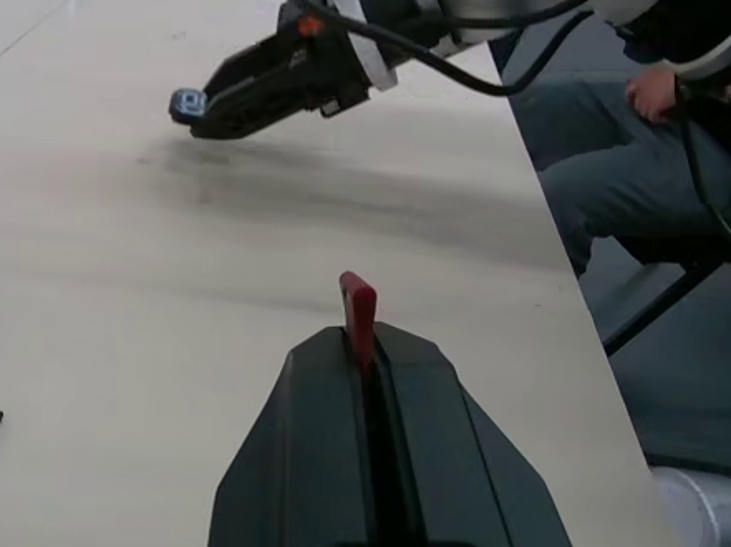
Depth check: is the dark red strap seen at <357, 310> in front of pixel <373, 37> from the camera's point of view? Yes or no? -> yes
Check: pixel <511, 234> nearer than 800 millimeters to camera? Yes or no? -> yes
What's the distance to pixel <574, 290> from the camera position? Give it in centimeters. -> Relative to the camera, pixel <574, 290> sits at a depth of 35.4 centimeters.
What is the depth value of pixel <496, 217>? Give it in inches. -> Measured from the camera, pixel <496, 217> is 15.6 inches away.
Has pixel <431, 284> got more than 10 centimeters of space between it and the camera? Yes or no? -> yes
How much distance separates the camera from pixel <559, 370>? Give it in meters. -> The range from the camera to pixel <559, 370> is 0.305 meters.
